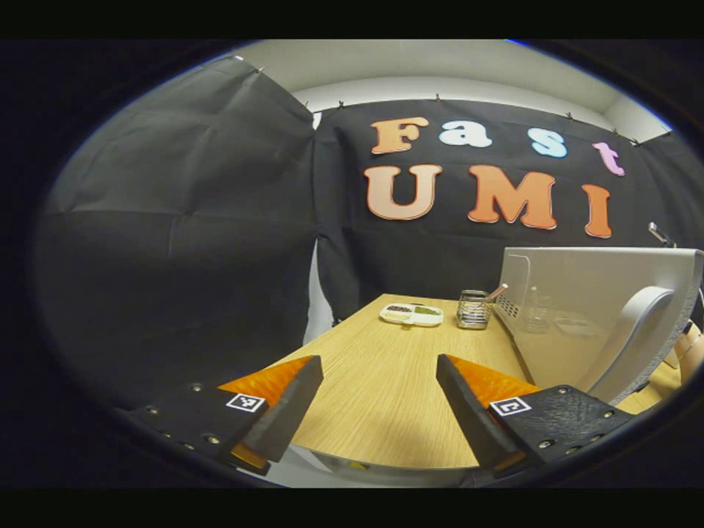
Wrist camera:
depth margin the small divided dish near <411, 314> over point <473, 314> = 84 millimetres
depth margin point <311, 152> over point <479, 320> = 598 millimetres
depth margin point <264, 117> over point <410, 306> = 122 millimetres
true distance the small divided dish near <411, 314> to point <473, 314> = 166 millimetres
